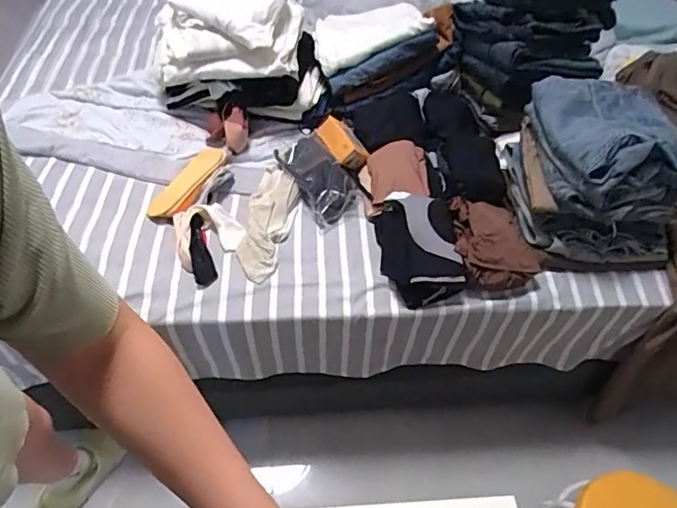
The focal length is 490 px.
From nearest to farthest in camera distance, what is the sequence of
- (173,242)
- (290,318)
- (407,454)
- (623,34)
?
(290,318) < (173,242) < (407,454) < (623,34)

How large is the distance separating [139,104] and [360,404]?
0.890m

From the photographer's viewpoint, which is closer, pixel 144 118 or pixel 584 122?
pixel 584 122

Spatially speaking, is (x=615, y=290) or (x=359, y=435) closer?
(x=615, y=290)

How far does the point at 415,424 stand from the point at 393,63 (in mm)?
850

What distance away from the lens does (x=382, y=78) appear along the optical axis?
1.181 m

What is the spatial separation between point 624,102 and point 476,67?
34.7 centimetres

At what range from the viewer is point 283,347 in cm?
94.7

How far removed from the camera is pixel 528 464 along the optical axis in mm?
1162

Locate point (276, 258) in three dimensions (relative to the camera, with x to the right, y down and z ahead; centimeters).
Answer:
(-11.7, 0.9, 93.2)

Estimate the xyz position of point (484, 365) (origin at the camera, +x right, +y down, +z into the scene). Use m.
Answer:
(0.306, 0.234, 1.038)

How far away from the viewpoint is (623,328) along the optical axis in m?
0.988

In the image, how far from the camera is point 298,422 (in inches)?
46.64

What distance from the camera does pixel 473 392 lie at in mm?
1135

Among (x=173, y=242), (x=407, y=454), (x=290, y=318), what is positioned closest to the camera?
(x=290, y=318)

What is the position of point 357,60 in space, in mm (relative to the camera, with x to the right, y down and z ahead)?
(44, -446, 1141)

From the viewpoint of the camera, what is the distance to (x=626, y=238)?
36.69 inches

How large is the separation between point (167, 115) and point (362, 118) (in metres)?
0.460

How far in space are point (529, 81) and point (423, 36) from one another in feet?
0.884

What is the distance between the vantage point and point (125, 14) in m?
1.547

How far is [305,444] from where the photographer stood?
3.837 ft

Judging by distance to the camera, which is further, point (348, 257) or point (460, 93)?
point (460, 93)

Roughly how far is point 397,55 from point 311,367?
0.741 meters
